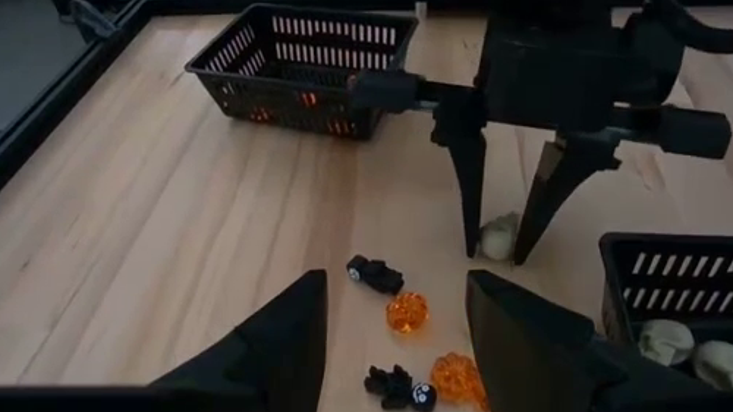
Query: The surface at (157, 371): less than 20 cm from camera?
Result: No
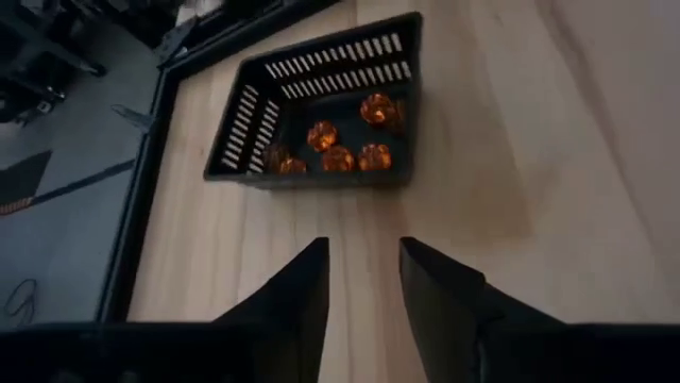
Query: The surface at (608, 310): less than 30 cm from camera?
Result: Yes
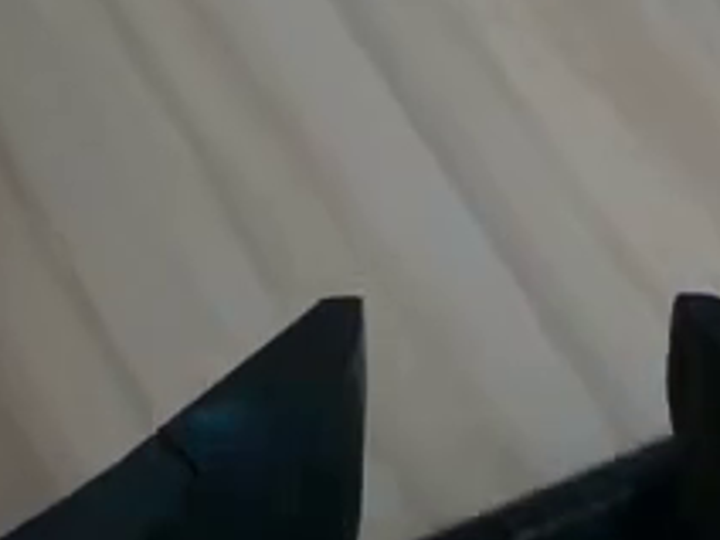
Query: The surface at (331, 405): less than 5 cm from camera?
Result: No
